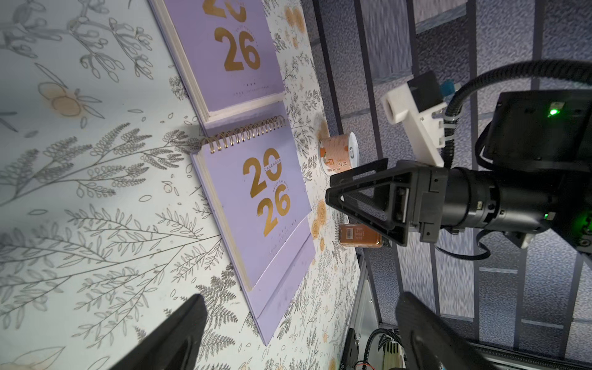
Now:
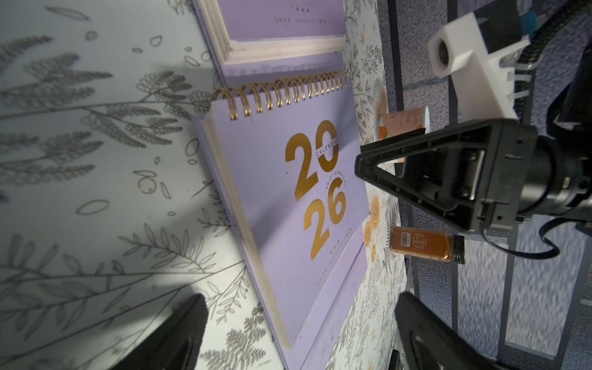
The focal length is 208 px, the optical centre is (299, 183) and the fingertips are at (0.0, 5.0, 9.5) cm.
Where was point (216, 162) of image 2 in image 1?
[204, 177]
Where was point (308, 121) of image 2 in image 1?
[257, 149]
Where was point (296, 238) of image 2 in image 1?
[252, 221]
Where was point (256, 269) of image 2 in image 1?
[229, 241]
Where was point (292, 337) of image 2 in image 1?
[251, 283]
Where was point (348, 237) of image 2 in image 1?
[294, 226]
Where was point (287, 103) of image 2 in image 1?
[242, 140]
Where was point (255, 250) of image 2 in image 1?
[228, 229]
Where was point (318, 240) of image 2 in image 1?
[269, 224]
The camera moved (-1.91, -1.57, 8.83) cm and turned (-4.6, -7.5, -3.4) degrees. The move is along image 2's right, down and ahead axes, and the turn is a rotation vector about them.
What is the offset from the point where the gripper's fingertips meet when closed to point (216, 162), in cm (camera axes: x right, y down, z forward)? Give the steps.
Match in image 1: (204, 177)
Lens distortion: small
Without the rotation = (204, 177) rotated by (4.6, 7.5, 3.4) degrees = (236, 156)
Parallax in x = 236 - 216 = 20 px
Pixels from centre = 236 - 299 = -63 px
Depth = (focal length * move right - pixels from centre * move ahead) / parallax = (208 * (-1.91) - (-63) * 8.83) / 20 = (-397.28 - (-556.29)) / 20 = 159.01 / 20 = 8.0 cm
Right of the camera = (x - centre x) * depth / focal length = (216 - 299) * 8.0 / 208 = -3.2 cm
Down from the camera = (y - centre y) * depth / focal length = (162 - 183) * 8.0 / 208 = -0.8 cm
From the fingertips = (right, down, depth) - fingertips = (-3.2, -0.8, 8.0) - (0.0, 5.0, 9.5) = (-3.2, -5.8, -1.5) cm
Between the fingers? no
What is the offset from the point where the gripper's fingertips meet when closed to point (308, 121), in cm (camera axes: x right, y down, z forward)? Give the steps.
Match in image 1: (257, 149)
Lens distortion: small
Without the rotation = (257, 149) rotated by (4.6, 7.5, 3.4) degrees = (287, 131)
Parallax in x = 287 - 308 = -21 px
Pixels from centre = 287 - 299 = -12 px
Depth = (focal length * move right - pixels from centre * move ahead) / parallax = (208 * (-1.91) - (-12) * 8.83) / (-21) = (-397.28 - (-105.96)) / (-21) = -291.32 / (-21) = 13.9 cm
Right of the camera ≈ 0.6 cm
Down from the camera ≈ -3.9 cm
From the fingertips = (right, down, depth) - fingertips = (0.6, -3.9, 13.9) - (0.0, 5.0, 9.5) = (0.6, -8.9, 4.4) cm
Between the fingers? no
